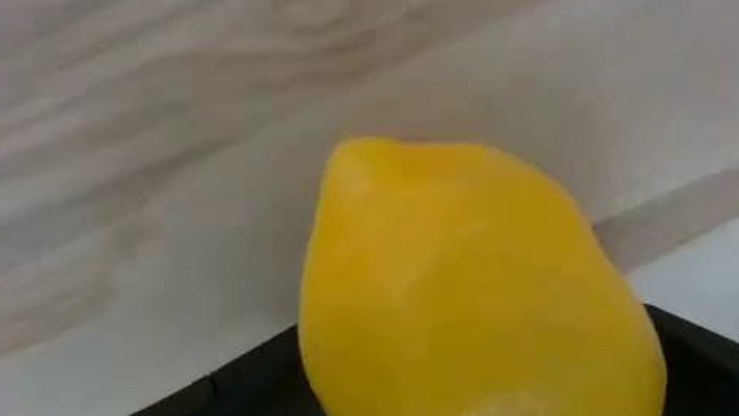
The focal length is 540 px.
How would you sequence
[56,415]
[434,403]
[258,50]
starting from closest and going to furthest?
[434,403] → [258,50] → [56,415]

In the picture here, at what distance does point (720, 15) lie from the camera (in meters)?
0.091

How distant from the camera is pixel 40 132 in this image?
9.7 centimetres

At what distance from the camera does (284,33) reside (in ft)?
0.301

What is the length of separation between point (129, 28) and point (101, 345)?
0.199 feet

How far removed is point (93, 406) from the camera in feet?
0.377

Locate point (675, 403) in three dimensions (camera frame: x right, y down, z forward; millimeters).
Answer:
(50, 32, 80)

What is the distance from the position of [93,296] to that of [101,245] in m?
0.011

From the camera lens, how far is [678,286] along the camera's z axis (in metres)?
0.109

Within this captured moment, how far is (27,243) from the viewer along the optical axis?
103mm

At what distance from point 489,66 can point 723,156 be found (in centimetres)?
5.2

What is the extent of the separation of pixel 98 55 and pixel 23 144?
2.0cm

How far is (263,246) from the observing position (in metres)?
0.104

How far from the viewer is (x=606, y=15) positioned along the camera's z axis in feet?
0.299

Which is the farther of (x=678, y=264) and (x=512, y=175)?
(x=678, y=264)

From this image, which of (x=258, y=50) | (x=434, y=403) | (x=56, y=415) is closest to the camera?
(x=434, y=403)

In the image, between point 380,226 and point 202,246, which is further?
point 202,246

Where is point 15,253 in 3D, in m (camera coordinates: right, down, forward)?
(-0.063, 0.008, 0.104)

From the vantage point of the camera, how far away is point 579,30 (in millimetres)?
92

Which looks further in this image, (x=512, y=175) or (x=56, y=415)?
(x=56, y=415)

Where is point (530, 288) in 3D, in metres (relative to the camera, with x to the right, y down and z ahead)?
(0.023, 0.011, 0.072)

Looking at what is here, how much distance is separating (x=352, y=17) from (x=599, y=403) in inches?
2.81

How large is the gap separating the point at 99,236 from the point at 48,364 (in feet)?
0.100
